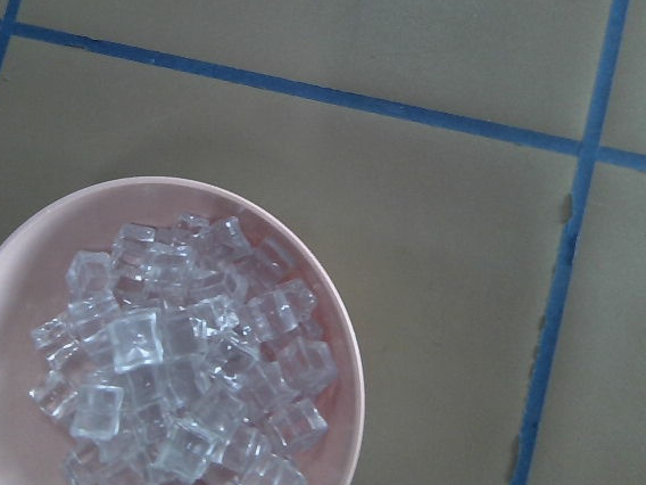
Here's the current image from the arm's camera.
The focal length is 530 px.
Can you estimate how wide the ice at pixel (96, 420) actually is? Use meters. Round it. 0.02 m
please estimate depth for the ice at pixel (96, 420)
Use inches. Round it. 11 in
